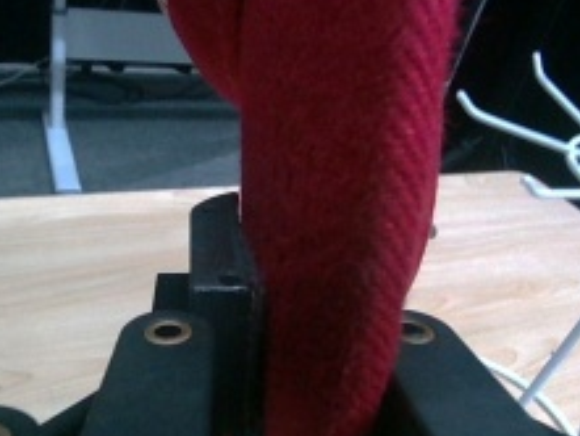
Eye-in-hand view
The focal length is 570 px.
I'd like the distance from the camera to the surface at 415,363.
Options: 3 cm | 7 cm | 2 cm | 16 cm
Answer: 7 cm
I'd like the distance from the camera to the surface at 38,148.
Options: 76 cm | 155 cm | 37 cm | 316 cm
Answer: 155 cm
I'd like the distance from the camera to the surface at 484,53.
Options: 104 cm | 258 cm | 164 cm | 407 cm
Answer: 164 cm
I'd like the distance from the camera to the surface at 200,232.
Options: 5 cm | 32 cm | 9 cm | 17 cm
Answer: 9 cm
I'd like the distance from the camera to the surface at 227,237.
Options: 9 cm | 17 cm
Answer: 9 cm
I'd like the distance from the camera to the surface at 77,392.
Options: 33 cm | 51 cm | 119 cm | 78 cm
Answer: 33 cm
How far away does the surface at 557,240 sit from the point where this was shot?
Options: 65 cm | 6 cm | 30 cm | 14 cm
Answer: 65 cm
